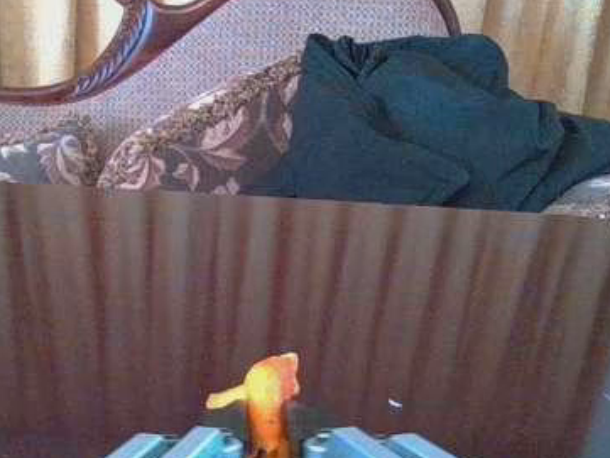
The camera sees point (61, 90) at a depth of 1.57 meters.
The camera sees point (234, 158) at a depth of 1.37 meters.
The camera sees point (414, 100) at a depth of 1.01 meters.
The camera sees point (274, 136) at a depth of 1.37 meters.
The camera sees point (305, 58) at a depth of 1.20 meters.
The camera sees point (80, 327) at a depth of 0.28 meters.
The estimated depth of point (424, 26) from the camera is 1.59 meters.
